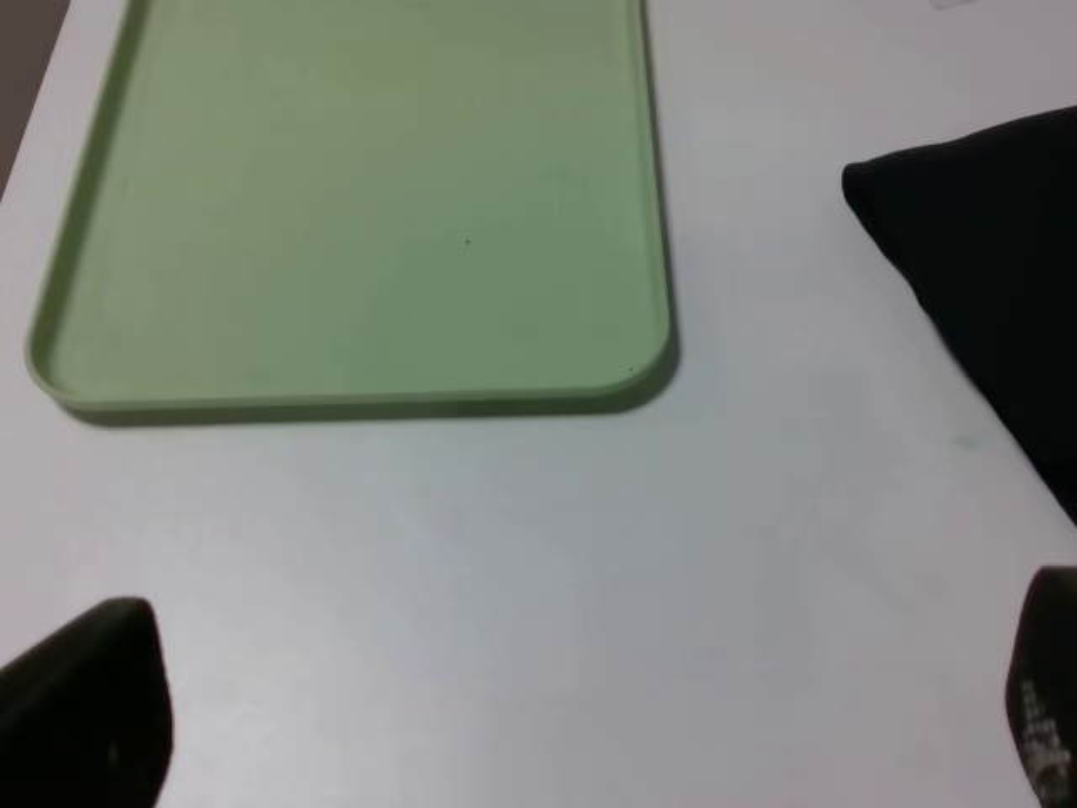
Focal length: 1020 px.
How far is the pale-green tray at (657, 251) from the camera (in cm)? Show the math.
Real span ~ 26.8 cm
Opposite edges: (64, 212), (662, 212)
Span in the image = 662 - 64 = 598 px
Distance from the camera = focal length * real span / span in the image = 1020 * 26.8 / 598 = 45.7 cm
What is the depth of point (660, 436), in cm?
40.2
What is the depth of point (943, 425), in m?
0.399
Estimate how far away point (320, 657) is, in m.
0.361
